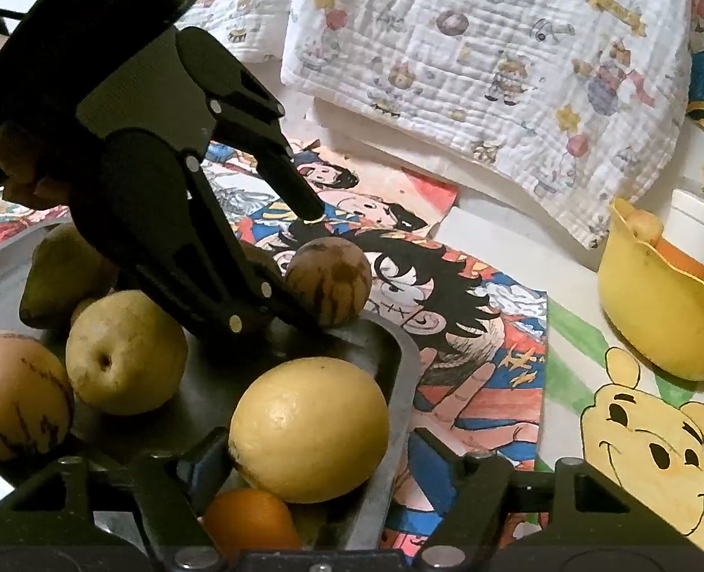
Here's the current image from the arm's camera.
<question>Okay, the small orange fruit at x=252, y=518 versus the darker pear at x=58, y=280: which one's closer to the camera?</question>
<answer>The small orange fruit</answer>
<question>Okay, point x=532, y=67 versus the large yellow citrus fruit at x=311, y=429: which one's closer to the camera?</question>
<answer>The large yellow citrus fruit at x=311, y=429</answer>
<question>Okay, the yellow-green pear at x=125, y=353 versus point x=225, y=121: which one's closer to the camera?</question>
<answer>The yellow-green pear at x=125, y=353</answer>
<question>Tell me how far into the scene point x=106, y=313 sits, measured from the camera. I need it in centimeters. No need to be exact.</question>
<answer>15cm</answer>
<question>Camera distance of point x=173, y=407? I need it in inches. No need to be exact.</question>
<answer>7in</answer>
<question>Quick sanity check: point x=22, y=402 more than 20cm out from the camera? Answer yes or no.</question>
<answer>No</answer>
